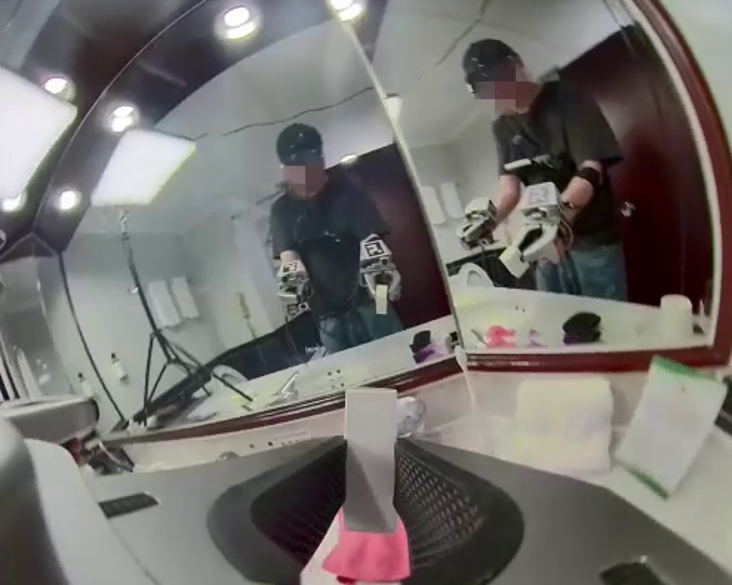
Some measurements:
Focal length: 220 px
- sensor-to-point (181, 332) distance: 57.8 inches
- spatial distance point (386, 366) to point (274, 390): 19.5 inches
- point (532, 396) range from camera: 9.0 inches
- closer one (point (328, 428), point (384, 408)): point (384, 408)
- camera depth of point (274, 390): 32.3 inches
- point (386, 366) range from camera: 25.8 inches
- point (344, 467) z distance from camera: 3.5 inches
